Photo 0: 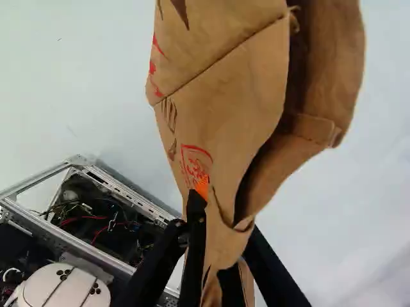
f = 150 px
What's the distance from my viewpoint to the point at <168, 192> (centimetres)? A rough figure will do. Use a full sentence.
The point at <168, 192> lies at roughly 67 cm from the camera.
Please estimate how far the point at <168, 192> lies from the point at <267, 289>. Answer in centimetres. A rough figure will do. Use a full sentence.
distance from the point at <168, 192> to the point at <267, 289> is roughly 63 cm
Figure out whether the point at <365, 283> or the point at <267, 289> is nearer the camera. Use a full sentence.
Between the point at <267, 289> and the point at <365, 283>, the lens is nearest to the point at <267, 289>.
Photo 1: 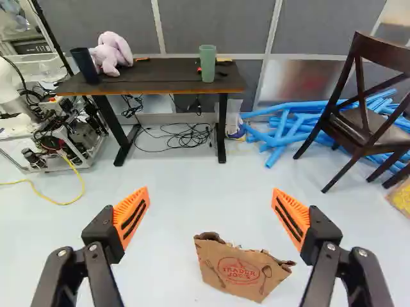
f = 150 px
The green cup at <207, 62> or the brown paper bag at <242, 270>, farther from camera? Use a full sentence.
Checking the green cup at <207, 62> against the brown paper bag at <242, 270>, the farther from the camera turns out to be the green cup.
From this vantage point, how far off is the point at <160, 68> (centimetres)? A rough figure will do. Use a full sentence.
The z-distance from the camera to the point at <160, 68> is 105 cm.
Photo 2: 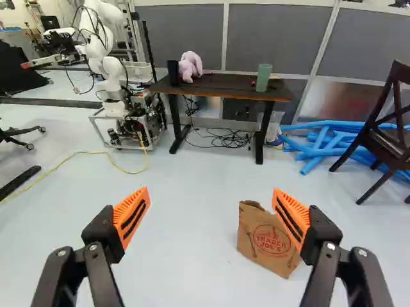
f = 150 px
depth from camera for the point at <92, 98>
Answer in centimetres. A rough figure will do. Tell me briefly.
The point at <92, 98> is at a depth of 273 cm.
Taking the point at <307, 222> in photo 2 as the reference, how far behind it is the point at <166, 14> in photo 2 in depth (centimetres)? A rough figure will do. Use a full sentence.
Behind the point at <307, 222> in photo 2, at a greater camera distance, sits the point at <166, 14> in photo 2, by 120 cm.
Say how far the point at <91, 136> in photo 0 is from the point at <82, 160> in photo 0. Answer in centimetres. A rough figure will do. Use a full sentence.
The real-world distance between the point at <91, 136> in photo 0 and the point at <82, 160> in photo 0 is approximately 10 cm.
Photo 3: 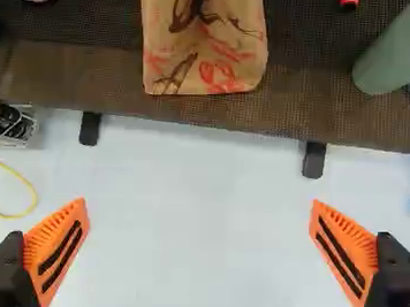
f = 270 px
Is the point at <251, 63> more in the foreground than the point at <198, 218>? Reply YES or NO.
YES
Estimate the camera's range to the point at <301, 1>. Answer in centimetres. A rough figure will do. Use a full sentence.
The camera sees the point at <301, 1> at a depth of 46 cm.
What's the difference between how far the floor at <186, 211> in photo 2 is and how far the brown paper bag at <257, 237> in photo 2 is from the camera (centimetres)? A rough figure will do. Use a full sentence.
The additional distance from the camera to the floor at <186, 211> in photo 2, beyond the brown paper bag at <257, 237> in photo 2, is 30 cm.
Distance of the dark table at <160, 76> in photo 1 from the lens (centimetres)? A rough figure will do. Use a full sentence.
The distance from the camera to the dark table at <160, 76> in photo 1 is 96 cm.
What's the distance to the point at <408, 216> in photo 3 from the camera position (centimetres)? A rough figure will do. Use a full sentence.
The distance between the lens and the point at <408, 216> in photo 3 is 97 cm.
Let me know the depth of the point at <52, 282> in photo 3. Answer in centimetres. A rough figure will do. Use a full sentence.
The estimated depth of the point at <52, 282> in photo 3 from the camera is 13 cm.
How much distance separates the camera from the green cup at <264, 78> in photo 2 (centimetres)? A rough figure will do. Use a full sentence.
From where the picture was taken, the green cup at <264, 78> in photo 2 is about 104 cm away.
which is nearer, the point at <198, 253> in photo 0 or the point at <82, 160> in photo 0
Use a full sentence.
In the comparison between the point at <198, 253> in photo 0 and the point at <82, 160> in photo 0, the closer to the camera is the point at <198, 253> in photo 0.
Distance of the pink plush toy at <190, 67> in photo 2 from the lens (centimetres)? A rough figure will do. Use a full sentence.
The pink plush toy at <190, 67> in photo 2 sits 125 cm from the camera.
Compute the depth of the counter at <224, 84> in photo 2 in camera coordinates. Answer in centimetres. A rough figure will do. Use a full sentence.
The z-distance from the camera to the counter at <224, 84> in photo 2 is 126 cm.
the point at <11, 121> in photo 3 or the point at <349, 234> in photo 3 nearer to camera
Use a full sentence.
Of the point at <11, 121> in photo 3 and the point at <349, 234> in photo 3, the lower depth value goes to the point at <349, 234> in photo 3.
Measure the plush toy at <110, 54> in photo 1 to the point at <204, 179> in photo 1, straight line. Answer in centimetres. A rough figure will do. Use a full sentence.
The segment joining the plush toy at <110, 54> in photo 1 and the point at <204, 179> in photo 1 has a length of 100 cm.
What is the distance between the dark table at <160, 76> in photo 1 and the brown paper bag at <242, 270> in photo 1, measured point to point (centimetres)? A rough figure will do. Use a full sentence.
The Euclidean distance from the dark table at <160, 76> in photo 1 to the brown paper bag at <242, 270> in photo 1 measures 114 cm.
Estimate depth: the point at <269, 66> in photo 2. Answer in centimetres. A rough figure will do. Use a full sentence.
The camera is separated from the point at <269, 66> in photo 2 by 104 cm.
